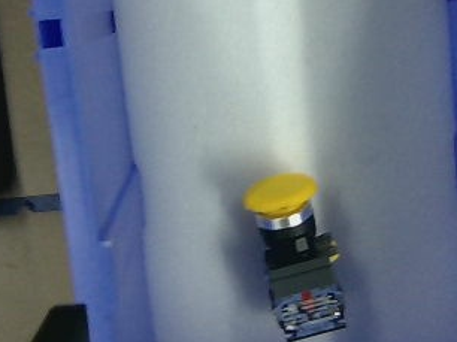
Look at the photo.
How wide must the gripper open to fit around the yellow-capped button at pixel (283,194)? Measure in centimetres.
3.5
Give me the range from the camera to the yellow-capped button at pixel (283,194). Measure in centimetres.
35.1
